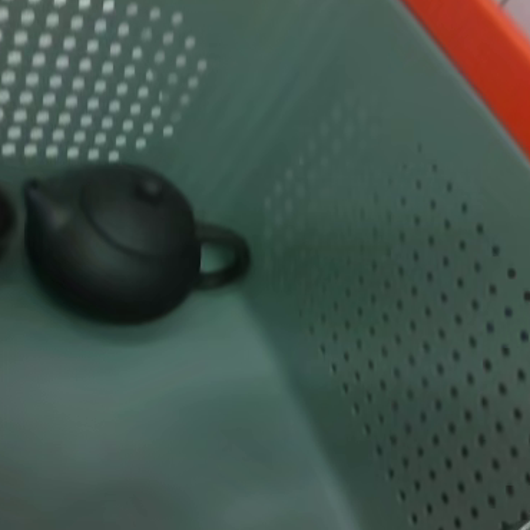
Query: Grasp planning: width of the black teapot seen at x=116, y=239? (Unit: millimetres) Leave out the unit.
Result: 70
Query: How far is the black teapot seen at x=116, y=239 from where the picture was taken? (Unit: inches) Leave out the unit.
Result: 14.4
